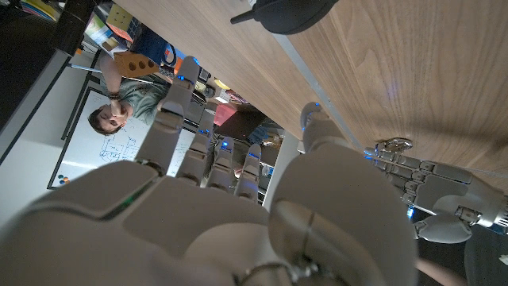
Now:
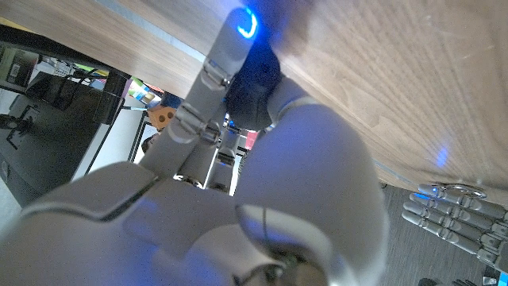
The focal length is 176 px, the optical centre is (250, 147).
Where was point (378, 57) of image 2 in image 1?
out of view
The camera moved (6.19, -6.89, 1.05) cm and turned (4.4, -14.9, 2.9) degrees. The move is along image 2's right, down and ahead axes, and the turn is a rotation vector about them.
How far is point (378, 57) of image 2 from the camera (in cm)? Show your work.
Match in image 1: out of view, so can't triangulate
Estimated depth ≈ 9.2 cm
